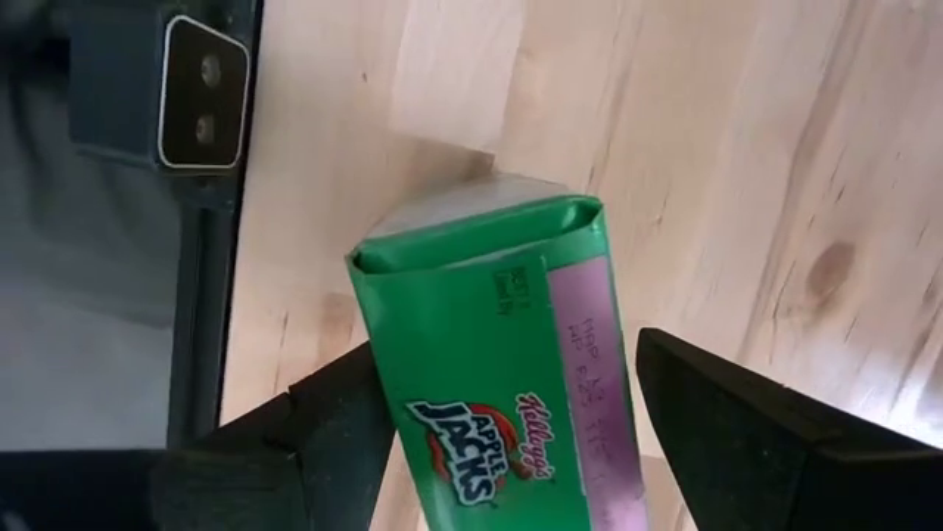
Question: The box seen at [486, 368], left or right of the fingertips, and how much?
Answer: That's 0.9cm left.

